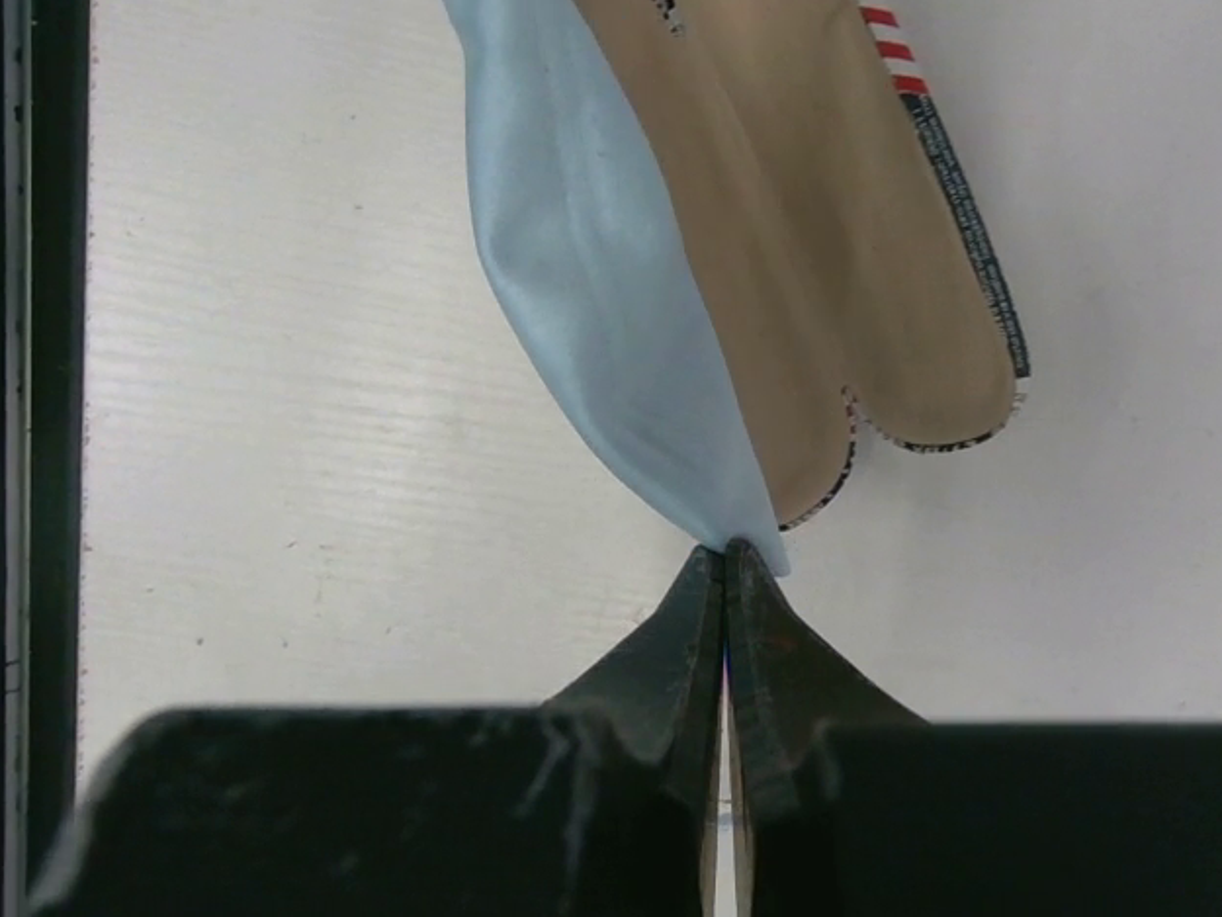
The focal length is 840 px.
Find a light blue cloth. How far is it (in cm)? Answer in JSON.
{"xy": [573, 212], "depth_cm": 13.8}
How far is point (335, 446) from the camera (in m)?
0.27
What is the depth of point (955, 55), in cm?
23.4
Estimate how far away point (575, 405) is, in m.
0.14
